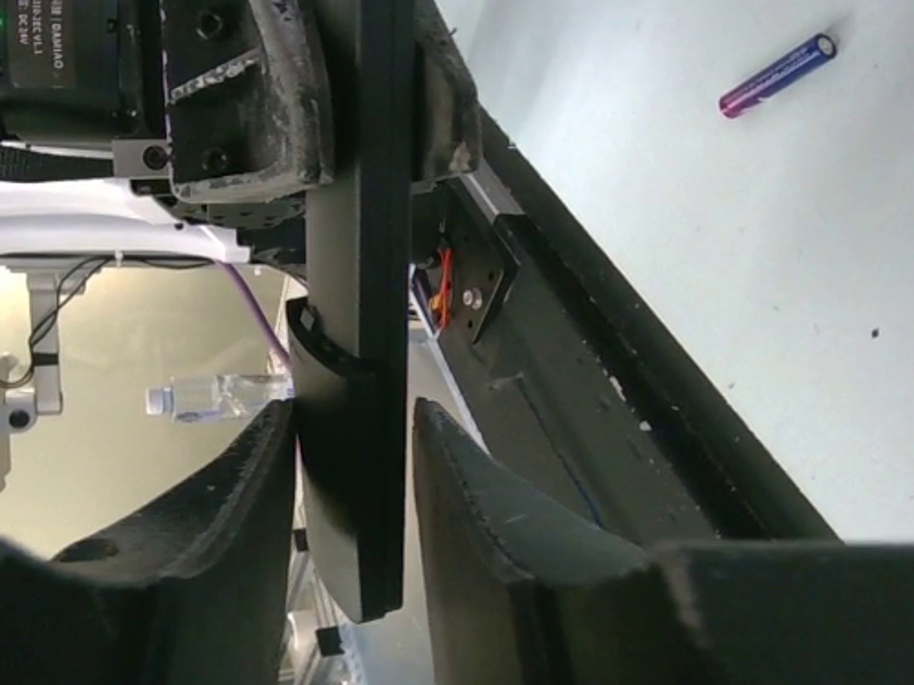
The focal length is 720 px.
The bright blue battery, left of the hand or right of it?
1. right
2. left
1
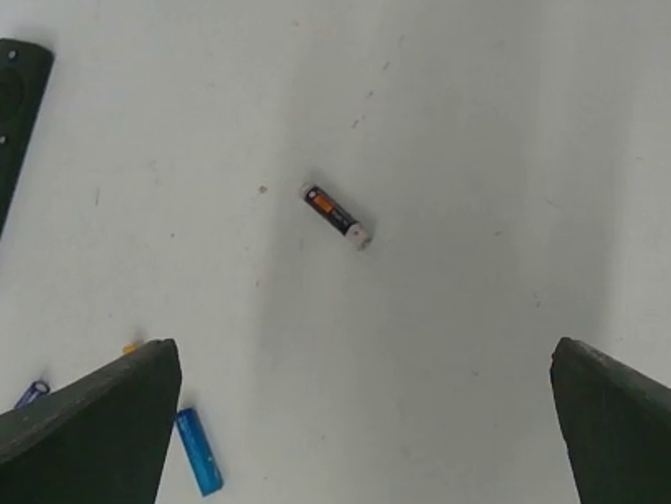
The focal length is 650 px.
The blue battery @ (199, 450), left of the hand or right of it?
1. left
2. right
1
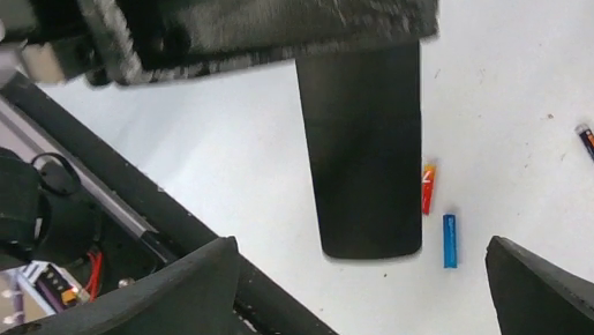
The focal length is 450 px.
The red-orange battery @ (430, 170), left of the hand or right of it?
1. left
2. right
2
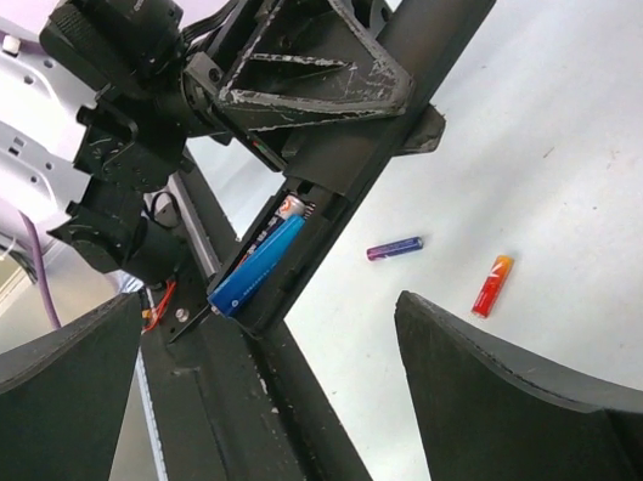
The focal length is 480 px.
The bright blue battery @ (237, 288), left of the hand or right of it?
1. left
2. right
1
